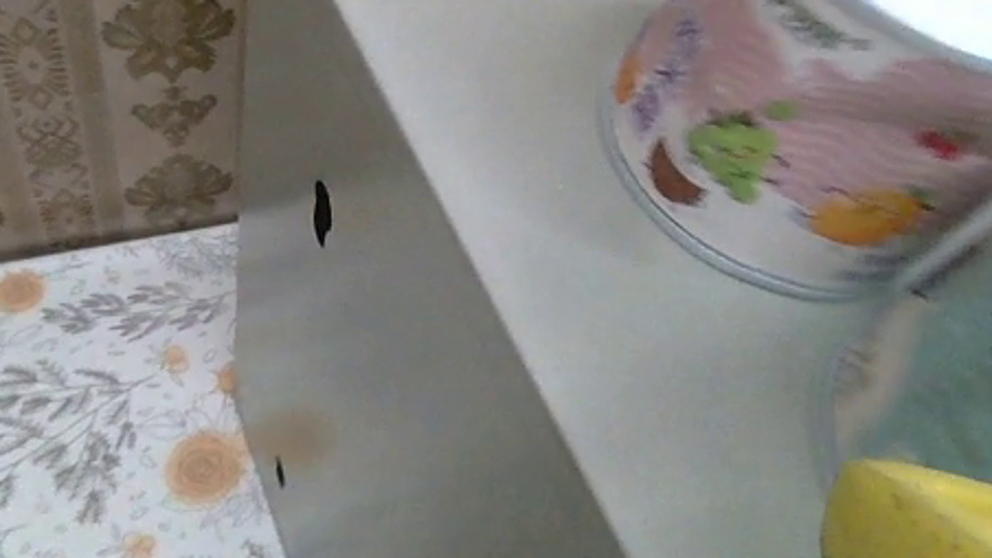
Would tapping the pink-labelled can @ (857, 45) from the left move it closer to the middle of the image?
no
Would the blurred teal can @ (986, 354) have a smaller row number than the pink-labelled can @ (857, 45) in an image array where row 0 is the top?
no
